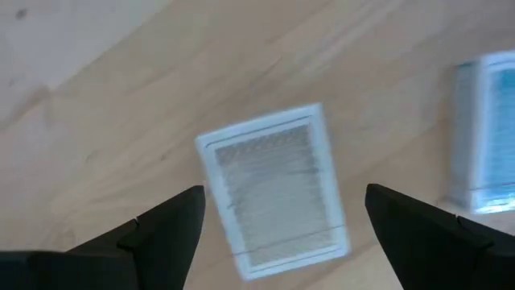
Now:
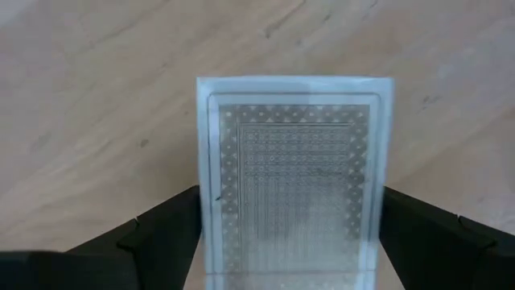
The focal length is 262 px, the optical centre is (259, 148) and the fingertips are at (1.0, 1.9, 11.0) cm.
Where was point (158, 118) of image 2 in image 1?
[175, 140]
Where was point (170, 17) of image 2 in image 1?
[186, 72]
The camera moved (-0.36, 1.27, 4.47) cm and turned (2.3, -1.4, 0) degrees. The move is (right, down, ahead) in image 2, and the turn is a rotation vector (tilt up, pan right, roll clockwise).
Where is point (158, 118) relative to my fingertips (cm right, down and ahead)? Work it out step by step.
Same point in image 1: (175, 140)
Lens distortion: small
Without the rotation = (175, 140) rotated by (-2.3, 1.4, 0) degrees = (182, 151)
Disparity in y = 151 - 118 = 33 px
Pixels from centre = 151 - 148 = 3 px
Depth = (focal length · move down - pixels from centre · move ahead) / disparity = (262 · 1.27 - 3 · 4.47) / 33 = (332.74 - 13.41) / 33 = 319.33 / 33 = 9.7 cm
Right of the camera = (x - centre x) · depth / focal length = (158 - 259) · 9.7 / 262 = -3.7 cm
Down from the camera = (y - centre y) · depth / focal length = (118 - 148) · 9.7 / 262 = -1.1 cm
Offset = (right, down, depth) - fingertips = (-3.7, -1.1, 9.7) - (1.0, 1.9, 11.0) = (-4.7, -3.0, -1.3) cm
Between the fingers? no
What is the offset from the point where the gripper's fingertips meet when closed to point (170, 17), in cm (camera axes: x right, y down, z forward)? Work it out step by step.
Same point in image 1: (186, 72)
Lens distortion: small
Without the rotation = (186, 72) rotated by (-2.3, 1.4, 0) degrees = (194, 84)
Disparity in y = 84 - 17 = 67 px
Pixels from centre = 84 - 148 = -64 px
Depth = (focal length · move down - pixels from centre · move ahead) / disparity = (262 · 1.27 - (-64) · 4.47) / 67 = (332.74 - (-286.08)) / 67 = 618.82 / 67 = 9.2 cm
Right of the camera = (x - centre x) · depth / focal length = (170 - 259) · 9.2 / 262 = -3.1 cm
Down from the camera = (y - centre y) · depth / focal length = (17 - 148) · 9.2 / 262 = -4.6 cm
Offset = (right, down, depth) - fingertips = (-3.1, -4.6, 9.2) - (1.0, 1.9, 11.0) = (-4.1, -6.5, -1.8) cm
Between the fingers? no
